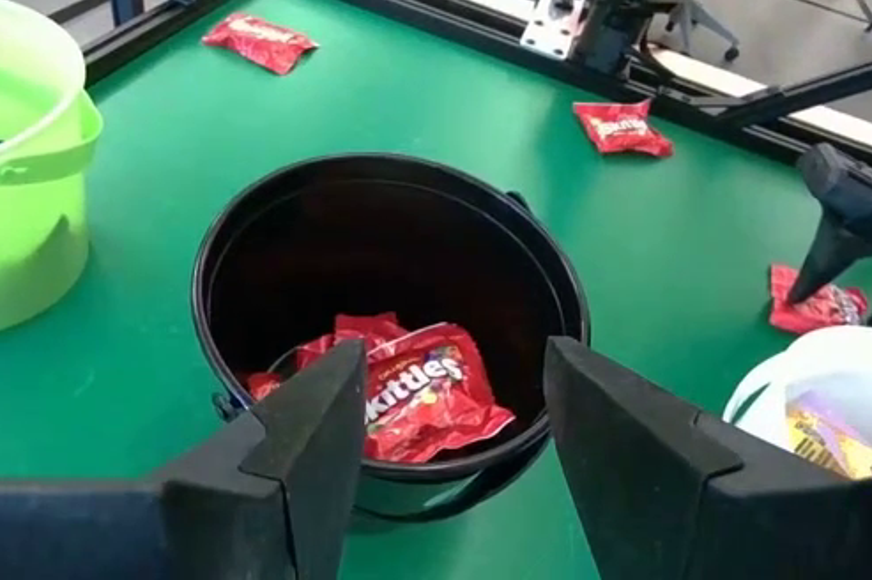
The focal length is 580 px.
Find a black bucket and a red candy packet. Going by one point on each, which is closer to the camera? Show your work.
Black bucket: pixel (365, 234), depth ≈ 27.5 cm
Red candy packet: pixel (248, 34), depth ≈ 51.3 cm
Depths: 27.5 < 51.3
Closer: black bucket
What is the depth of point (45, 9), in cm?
210.7
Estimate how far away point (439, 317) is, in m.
0.292
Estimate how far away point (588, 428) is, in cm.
8.6
